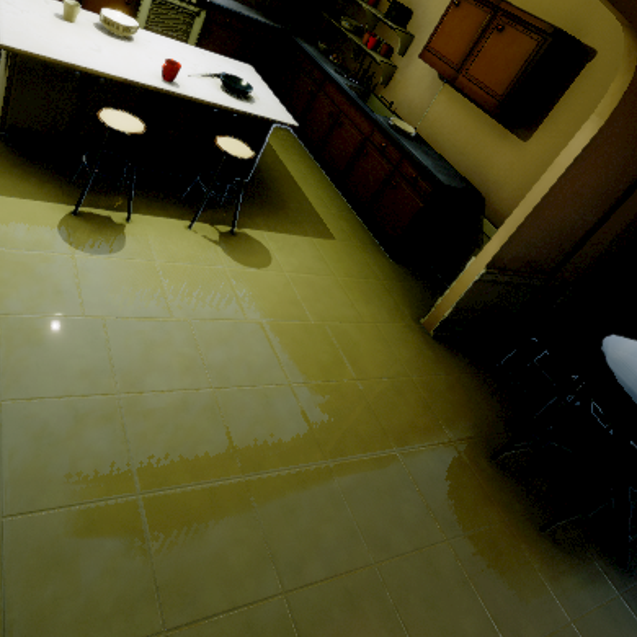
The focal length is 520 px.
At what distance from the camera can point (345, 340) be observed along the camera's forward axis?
365cm

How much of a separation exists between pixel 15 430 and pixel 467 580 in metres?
2.20

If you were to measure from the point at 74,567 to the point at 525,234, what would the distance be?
3294 millimetres

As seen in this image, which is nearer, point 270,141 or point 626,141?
point 626,141

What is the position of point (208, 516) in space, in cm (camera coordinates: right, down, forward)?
(-47, 83, 230)

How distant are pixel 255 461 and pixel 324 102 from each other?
439 centimetres

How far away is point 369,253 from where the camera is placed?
477 cm

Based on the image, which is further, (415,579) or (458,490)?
(458,490)

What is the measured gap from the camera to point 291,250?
4161 millimetres

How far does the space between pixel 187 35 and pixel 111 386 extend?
199 inches

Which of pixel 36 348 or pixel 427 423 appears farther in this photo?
pixel 427 423

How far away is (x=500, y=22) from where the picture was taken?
13.7 feet

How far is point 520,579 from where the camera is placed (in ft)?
9.58

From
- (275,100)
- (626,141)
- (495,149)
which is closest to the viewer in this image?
(626,141)

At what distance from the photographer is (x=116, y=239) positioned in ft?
10.7

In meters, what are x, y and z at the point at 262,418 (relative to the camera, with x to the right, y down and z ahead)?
(-0.30, 0.51, 2.81)

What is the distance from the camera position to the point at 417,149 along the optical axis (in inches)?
189

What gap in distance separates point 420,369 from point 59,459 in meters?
2.45

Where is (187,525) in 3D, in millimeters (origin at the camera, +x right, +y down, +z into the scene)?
(-547, 835, 2231)

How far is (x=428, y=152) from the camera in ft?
16.1

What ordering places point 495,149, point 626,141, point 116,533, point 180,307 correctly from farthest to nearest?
point 495,149 → point 626,141 → point 180,307 → point 116,533

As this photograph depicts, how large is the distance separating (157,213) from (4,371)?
172 centimetres

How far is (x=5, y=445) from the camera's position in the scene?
6.81 ft
